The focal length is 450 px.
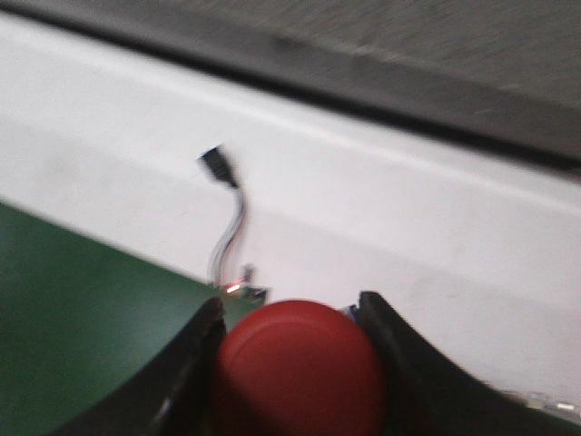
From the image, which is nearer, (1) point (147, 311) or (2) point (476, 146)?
(1) point (147, 311)

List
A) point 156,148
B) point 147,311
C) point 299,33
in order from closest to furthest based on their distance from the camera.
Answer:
1. point 147,311
2. point 299,33
3. point 156,148

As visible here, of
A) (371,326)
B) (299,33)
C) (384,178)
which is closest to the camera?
(371,326)

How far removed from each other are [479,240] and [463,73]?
0.418 feet

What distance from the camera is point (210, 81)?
1.371 feet

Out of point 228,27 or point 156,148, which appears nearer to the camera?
point 228,27

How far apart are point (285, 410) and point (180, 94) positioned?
0.38m

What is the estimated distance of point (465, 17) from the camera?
29.6 cm

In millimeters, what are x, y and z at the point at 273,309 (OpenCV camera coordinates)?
(-3, 21, 94)

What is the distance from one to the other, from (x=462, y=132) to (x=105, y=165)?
0.31 m

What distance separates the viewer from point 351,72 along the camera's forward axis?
31.6cm

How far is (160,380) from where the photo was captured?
0.247 feet

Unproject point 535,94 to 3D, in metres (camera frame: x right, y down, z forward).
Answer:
(0.150, -0.068, 0.273)

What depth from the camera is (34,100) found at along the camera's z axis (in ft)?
1.43

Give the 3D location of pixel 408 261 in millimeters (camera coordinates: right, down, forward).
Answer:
(92, 41, 341)

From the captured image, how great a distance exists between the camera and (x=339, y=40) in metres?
0.30

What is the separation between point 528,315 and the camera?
31.5cm

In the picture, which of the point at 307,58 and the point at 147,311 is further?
the point at 307,58

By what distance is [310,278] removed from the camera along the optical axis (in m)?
0.34

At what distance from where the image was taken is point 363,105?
0.39 m

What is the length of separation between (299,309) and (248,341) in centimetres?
1.2

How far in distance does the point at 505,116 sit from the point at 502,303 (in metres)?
0.13

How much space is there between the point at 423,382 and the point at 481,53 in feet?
0.88
